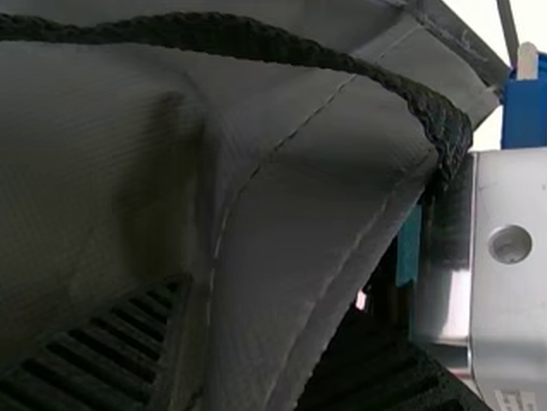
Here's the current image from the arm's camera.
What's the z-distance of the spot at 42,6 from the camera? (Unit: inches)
11
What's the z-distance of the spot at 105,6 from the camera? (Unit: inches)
11
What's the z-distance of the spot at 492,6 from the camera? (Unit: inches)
22
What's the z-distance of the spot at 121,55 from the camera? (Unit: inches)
11
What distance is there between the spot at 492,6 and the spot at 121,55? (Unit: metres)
0.38
